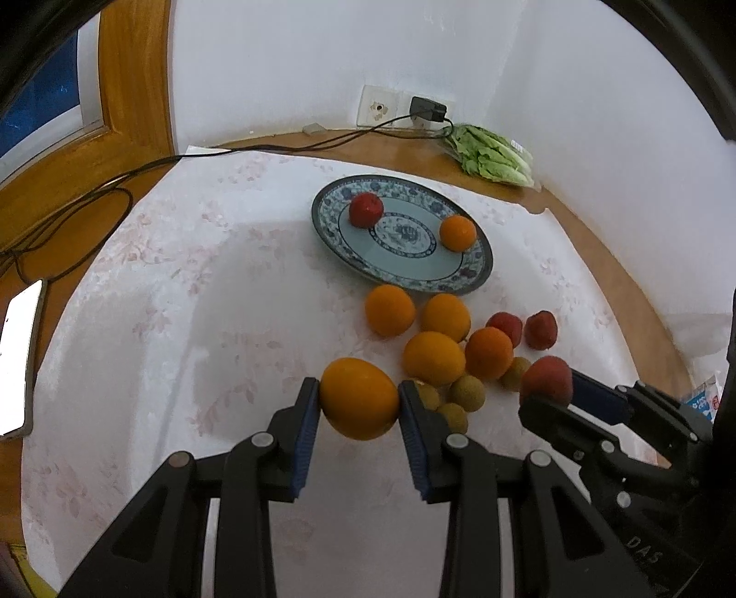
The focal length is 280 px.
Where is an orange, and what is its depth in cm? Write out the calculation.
Pixel: (359, 399)
Edge pixels: (320, 381), (396, 418)
Apparent size = sqrt((396 - 320)^2 + (418 - 381)^2) = 85 px
Actual size ≈ 3.4 cm
Depth = focal length * actual size / apparent size = 280 * 3.4 / 85 = 11.2 cm
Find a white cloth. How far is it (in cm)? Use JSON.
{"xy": [195, 326], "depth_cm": 16.6}
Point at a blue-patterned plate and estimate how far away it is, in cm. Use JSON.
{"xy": [402, 252], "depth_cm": 24.1}
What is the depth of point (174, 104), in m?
0.247
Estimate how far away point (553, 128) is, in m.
0.445
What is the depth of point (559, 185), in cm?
50.9
